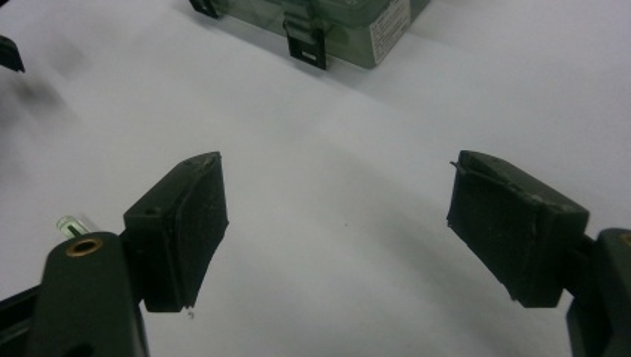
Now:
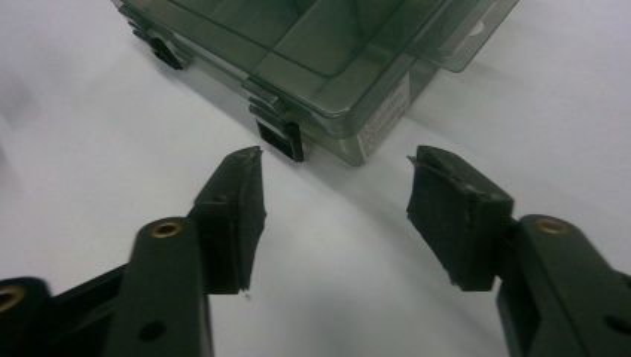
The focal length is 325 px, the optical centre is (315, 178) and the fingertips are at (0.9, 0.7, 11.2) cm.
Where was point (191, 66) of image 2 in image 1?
[225, 15]
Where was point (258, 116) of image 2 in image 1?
[290, 29]
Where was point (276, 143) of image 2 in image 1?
[304, 56]
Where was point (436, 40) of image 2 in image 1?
out of view
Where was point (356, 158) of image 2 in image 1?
[368, 57]
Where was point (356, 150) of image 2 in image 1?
[368, 47]
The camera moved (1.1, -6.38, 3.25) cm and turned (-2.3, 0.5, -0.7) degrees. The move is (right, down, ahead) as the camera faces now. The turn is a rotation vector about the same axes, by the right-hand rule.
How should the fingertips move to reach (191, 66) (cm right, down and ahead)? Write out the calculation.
Same point in image 1: (225, 15)
Lens distortion: small
With the camera's turn undone = (225, 15) rotated by (2.3, -0.5, 0.7) degrees = (222, -3)
Shift in y = -3 - 66 = -69 px
Pixels from centre = -3 - 178 = -181 px
Depth = (focal length × move down - pixels from centre × move ahead) / shift = (325 × (-6.38) - (-181) × 3.25) / (-69) = (-2073.5 - (-588.25)) / (-69) = -1485.25 / (-69) = 21.5 cm
Right of the camera = (x - centre x) × depth / focal length = (191 - 315) × 21.5 / 325 = -8.2 cm
Down from the camera = (y - centre y) × depth / focal length = (66 - 178) × 21.5 / 325 = -7.4 cm
Offset = (right, down, depth) - fingertips = (-8.2, -7.4, 21.5) - (0.9, 0.7, 11.2) = (-9.1, -8.1, 10.3) cm
Between the fingers? no
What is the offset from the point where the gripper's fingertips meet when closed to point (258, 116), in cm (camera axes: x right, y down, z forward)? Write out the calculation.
Same point in image 1: (290, 29)
Lens distortion: small
With the camera's turn undone = (290, 29) rotated by (2.3, -0.5, 0.7) degrees = (289, 12)
Shift in y = 12 - 116 = -104 px
Pixels from centre = 12 - 178 = -166 px
Depth = (focal length × move down - pixels from centre × move ahead) / shift = (325 × (-6.38) - (-166) × 3.25) / (-104) = (-2073.5 - (-539.5)) / (-104) = -1534 / (-104) = 14.8 cm
Right of the camera = (x - centre x) × depth / focal length = (258 - 315) × 14.8 / 325 = -2.6 cm
Down from the camera = (y - centre y) × depth / focal length = (116 - 178) × 14.8 / 325 = -2.8 cm
Offset = (right, down, depth) - fingertips = (-2.6, -2.8, 14.8) - (0.9, 0.7, 11.2) = (-3.5, -3.5, 3.6) cm
Between the fingers? no
